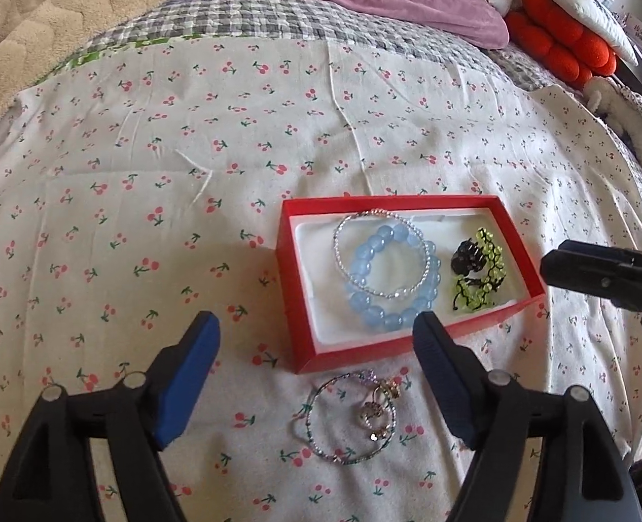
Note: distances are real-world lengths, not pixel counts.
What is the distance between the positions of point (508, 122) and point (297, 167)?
1.223ft

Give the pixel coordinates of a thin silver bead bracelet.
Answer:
[381, 254]

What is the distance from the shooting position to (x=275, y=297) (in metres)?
0.204

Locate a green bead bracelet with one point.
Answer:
(480, 277)

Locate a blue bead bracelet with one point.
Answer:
[396,280]

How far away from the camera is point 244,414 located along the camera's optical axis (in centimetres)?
16.0

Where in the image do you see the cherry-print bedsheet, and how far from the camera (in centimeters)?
(125, 221), 19.9 centimeters

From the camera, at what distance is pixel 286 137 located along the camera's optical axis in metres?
0.268

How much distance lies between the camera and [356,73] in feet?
1.071

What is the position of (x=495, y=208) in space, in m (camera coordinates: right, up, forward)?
(0.145, 0.041, 0.227)

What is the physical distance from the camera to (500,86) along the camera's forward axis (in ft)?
1.311

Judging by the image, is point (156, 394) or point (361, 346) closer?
point (156, 394)

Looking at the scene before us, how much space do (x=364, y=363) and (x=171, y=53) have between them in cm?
35.8

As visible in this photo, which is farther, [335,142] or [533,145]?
[533,145]

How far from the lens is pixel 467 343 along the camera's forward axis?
21.7 centimetres

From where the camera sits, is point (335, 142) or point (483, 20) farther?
point (483, 20)

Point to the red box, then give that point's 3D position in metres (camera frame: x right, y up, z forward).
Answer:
[302,318], at (-0.009, -0.029, 0.157)

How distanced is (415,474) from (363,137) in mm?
292

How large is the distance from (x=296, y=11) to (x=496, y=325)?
18.36 inches

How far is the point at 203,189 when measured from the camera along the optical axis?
22.6cm

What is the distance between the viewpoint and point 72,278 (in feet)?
0.567

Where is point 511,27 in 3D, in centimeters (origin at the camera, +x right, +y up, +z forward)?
(59.2, 68.8, 61.2)
